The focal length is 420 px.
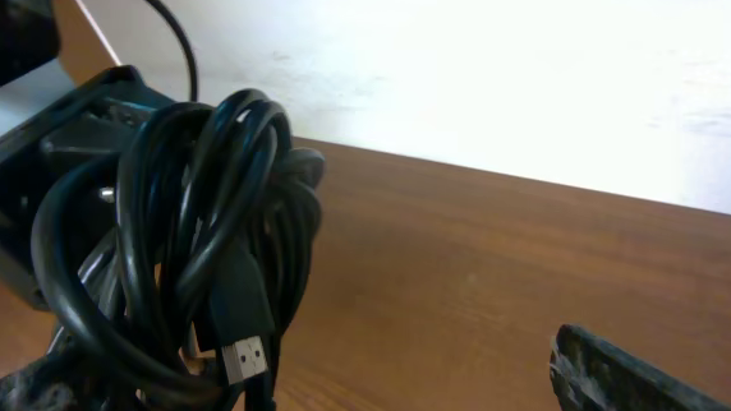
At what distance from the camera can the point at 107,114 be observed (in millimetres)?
158

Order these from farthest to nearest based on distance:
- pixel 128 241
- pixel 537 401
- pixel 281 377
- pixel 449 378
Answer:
pixel 281 377, pixel 449 378, pixel 537 401, pixel 128 241

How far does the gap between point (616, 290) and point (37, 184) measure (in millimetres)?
529

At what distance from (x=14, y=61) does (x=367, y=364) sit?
1.379ft

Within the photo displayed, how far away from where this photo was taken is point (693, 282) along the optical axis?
0.464m

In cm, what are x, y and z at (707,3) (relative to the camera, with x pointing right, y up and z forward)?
(31.3, 18.6, 38.4)

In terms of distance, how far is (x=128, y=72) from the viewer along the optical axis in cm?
19.5

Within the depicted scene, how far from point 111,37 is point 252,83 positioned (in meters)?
0.408

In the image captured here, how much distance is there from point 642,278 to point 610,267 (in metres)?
0.033

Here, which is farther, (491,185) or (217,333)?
(491,185)

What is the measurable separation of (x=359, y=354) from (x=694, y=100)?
0.456 metres

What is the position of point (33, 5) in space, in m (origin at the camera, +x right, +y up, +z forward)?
(-0.118, 0.071, 0.141)

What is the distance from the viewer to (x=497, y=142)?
1.978ft

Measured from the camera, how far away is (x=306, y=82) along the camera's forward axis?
2.307 feet

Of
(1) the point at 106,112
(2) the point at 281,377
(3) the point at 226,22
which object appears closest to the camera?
(1) the point at 106,112

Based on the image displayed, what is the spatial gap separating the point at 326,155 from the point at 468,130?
268 millimetres

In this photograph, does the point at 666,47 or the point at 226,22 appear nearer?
the point at 666,47

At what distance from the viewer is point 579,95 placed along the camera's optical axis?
49.9 cm

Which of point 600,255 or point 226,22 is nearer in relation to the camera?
point 600,255

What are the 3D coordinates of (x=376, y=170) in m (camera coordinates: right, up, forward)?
(0.018, 0.060, 0.704)

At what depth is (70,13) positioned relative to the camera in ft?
2.810

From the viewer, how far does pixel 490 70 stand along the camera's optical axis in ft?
1.741

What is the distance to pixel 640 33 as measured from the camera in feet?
1.394
